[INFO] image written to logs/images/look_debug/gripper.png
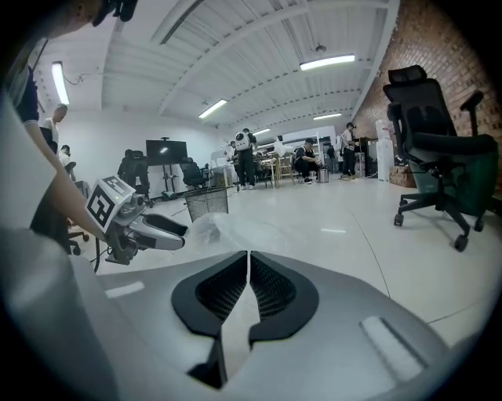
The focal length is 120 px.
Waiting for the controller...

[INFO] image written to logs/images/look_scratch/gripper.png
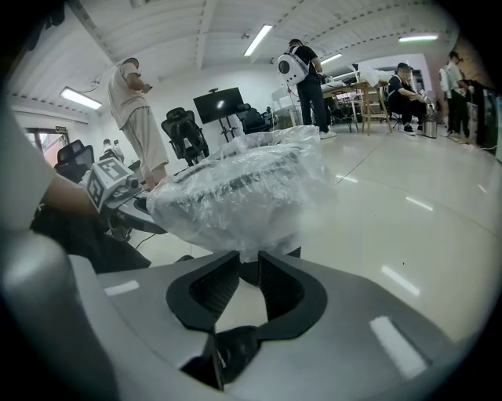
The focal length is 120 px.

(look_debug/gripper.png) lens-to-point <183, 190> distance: 3.6 meters
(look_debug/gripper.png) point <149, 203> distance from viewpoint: 2.1 meters
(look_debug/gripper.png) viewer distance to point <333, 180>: 2.6 meters
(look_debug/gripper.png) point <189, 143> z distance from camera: 3.8 meters
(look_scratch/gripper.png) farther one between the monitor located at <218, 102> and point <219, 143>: point <219, 143>
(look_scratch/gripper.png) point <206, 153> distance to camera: 2.4 meters
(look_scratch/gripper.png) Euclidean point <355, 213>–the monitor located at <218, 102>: 3.4 meters
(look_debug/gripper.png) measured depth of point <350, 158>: 2.7 meters
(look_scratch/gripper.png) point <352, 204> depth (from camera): 0.3 meters
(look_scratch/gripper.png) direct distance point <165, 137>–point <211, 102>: 1.5 meters
